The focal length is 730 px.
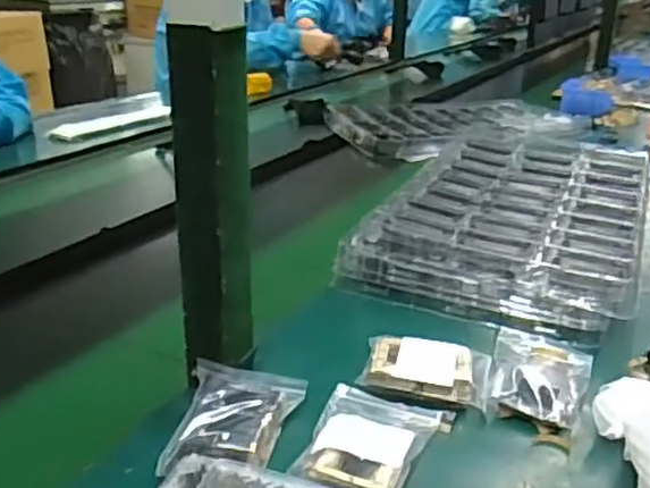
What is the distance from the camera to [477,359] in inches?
26.87

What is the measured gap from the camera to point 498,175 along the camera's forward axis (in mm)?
1050

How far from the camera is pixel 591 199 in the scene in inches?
38.68

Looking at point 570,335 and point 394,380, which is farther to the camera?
point 570,335

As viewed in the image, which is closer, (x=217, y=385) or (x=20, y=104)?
(x=217, y=385)

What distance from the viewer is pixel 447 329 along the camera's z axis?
0.795 meters

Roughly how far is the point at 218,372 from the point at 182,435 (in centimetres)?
7.6

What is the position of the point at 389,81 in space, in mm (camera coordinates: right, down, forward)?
(228, -573, 2556)

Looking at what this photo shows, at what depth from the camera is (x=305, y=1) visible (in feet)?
9.209

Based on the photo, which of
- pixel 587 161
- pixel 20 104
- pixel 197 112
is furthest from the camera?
pixel 20 104

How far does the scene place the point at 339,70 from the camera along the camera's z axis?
2458 millimetres

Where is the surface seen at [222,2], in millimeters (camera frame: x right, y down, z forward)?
(-69, -164, 499)

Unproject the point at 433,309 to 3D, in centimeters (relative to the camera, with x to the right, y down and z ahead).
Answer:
(12.0, 7.2, 79.8)

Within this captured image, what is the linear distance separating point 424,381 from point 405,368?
0.071 ft

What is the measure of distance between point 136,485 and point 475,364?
1.050 feet

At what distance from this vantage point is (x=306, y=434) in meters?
0.565

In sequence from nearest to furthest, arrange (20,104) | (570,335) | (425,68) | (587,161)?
(570,335)
(587,161)
(20,104)
(425,68)

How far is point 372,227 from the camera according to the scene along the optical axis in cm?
82.3

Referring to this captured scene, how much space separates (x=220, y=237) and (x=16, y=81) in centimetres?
123.3

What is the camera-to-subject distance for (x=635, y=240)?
2.803 feet

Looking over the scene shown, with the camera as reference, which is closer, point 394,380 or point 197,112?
point 197,112

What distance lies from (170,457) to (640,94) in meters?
1.986

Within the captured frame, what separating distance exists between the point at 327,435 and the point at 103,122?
3.789 ft
